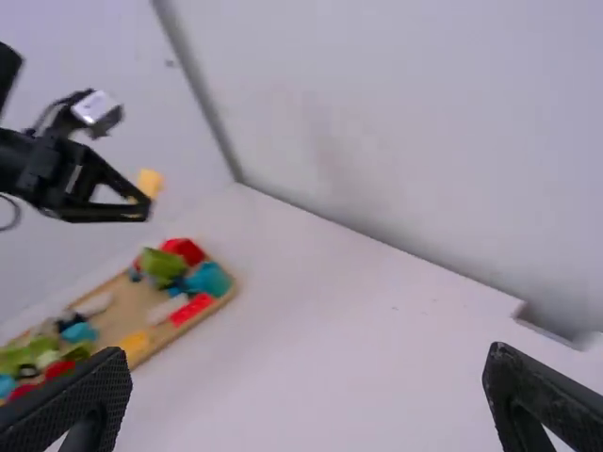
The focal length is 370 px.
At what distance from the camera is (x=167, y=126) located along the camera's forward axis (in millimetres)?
809

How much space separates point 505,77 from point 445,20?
75mm

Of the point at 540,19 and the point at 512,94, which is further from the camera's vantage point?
the point at 512,94

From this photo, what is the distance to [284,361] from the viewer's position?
1.428ft

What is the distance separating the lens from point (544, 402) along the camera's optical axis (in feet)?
0.23

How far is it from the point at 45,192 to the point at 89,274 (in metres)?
0.54

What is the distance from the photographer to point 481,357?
14.37 inches

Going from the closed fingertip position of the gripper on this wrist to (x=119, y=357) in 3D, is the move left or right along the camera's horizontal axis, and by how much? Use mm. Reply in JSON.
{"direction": "left", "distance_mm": 46}

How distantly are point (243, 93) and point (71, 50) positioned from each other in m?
0.32

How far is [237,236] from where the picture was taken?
2.360 ft

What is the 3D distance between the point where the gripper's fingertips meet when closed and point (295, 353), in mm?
362

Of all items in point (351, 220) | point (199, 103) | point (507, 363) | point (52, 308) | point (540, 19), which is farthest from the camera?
point (199, 103)

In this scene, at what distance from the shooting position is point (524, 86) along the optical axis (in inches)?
12.00

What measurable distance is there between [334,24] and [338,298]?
34.1 centimetres

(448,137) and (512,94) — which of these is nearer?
(512,94)

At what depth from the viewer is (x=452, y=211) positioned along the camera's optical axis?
0.45m

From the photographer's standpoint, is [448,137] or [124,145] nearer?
[448,137]

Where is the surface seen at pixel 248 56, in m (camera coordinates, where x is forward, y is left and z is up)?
(0.622, 0.092, 0.295)

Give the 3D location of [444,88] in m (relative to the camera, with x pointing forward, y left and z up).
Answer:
(0.365, -0.141, 0.142)

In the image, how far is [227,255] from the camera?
670mm

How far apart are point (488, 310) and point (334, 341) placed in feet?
0.58

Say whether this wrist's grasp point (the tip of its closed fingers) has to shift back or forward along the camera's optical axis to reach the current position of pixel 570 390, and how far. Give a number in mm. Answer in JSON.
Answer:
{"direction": "back", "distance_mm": 28}

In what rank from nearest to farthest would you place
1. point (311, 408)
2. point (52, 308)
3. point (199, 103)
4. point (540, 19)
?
point (540, 19)
point (311, 408)
point (52, 308)
point (199, 103)

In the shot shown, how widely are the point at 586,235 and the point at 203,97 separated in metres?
0.80

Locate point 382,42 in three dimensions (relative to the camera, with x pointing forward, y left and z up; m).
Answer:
(0.395, -0.085, 0.202)

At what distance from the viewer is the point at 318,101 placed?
1.766 ft

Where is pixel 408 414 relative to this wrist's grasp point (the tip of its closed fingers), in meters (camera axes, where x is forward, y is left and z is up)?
(0.245, -0.097, -0.136)
